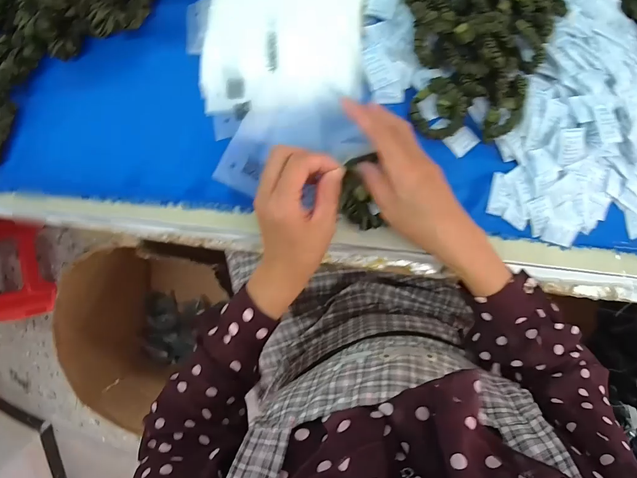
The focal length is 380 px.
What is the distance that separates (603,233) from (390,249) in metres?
0.293

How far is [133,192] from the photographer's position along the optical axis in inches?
16.50

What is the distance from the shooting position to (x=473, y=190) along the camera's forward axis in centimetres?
39.9

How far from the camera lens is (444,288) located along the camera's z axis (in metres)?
0.506

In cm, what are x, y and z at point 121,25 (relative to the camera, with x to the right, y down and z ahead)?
(-25.8, -26.7, 37.5)

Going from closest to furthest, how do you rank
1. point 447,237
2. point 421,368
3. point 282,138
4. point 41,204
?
point 421,368
point 447,237
point 282,138
point 41,204

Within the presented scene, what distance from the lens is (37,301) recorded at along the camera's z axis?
3.807 ft

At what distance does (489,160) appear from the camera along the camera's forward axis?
0.392 m

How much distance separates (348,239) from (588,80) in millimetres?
340

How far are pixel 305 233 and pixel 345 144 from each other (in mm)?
99

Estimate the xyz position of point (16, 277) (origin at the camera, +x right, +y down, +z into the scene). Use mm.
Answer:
(-1251, 139, 1172)

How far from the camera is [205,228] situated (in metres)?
0.419

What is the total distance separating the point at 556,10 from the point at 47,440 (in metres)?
2.038

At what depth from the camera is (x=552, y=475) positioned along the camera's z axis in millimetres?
165

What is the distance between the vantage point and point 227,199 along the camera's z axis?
418 mm

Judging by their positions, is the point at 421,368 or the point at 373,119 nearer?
the point at 421,368

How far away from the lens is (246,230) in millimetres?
419

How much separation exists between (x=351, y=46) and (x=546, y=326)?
0.365 m

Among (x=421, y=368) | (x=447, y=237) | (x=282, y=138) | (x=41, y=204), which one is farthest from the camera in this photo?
(x=41, y=204)

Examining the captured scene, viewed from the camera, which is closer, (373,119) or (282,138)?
(373,119)

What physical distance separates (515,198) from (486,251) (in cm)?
10.8

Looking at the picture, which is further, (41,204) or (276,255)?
(41,204)

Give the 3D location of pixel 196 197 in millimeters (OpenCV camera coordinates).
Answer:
(-141, -48, 419)
